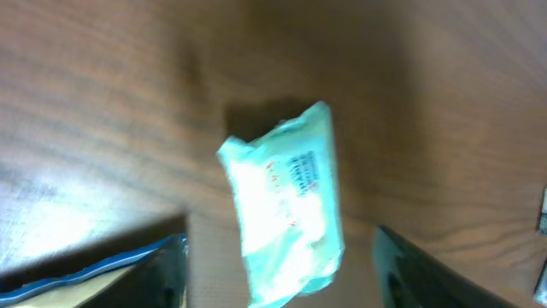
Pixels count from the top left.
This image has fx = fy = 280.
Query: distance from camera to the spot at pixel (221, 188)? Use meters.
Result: It's 0.18 m away.
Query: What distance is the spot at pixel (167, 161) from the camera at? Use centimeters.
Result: 17 cm.
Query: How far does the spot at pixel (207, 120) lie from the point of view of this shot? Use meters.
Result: Roughly 0.17 m from the viewpoint.
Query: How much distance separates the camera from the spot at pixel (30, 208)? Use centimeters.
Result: Approximately 14 cm.
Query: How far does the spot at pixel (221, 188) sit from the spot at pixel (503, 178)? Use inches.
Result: Estimated: 12 in.
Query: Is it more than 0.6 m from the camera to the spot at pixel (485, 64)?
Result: no
